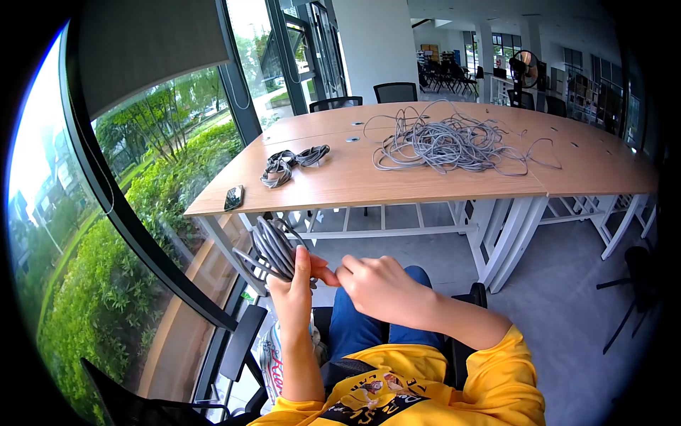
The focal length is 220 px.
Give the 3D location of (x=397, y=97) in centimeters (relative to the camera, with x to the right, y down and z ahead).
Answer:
(60.7, -124.3, 206.0)

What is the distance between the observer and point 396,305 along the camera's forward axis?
0.692ft

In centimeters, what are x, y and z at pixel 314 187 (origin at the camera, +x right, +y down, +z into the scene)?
(-9.0, -8.8, 72.3)

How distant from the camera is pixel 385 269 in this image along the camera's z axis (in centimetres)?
22.7

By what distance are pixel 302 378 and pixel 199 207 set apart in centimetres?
78.5

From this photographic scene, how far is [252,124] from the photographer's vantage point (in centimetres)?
140.3

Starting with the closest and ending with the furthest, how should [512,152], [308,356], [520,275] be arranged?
[308,356] < [512,152] < [520,275]

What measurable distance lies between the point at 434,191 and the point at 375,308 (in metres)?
0.48

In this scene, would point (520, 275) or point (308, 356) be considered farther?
point (520, 275)

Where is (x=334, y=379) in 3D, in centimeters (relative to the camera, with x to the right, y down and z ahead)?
(-1.4, 33.9, 35.2)

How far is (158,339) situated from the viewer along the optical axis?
2.490 feet

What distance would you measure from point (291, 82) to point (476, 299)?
2643mm

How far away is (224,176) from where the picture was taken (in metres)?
0.94

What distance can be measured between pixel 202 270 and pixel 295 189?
100.9cm

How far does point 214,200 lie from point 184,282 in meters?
0.44

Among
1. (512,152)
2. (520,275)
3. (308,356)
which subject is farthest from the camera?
(520,275)

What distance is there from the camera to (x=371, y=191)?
642mm

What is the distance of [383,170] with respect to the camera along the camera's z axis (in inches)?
28.41

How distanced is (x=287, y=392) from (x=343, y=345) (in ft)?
0.95

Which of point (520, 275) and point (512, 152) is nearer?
point (512, 152)

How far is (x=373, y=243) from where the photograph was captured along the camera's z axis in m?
1.47

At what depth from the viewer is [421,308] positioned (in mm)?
206
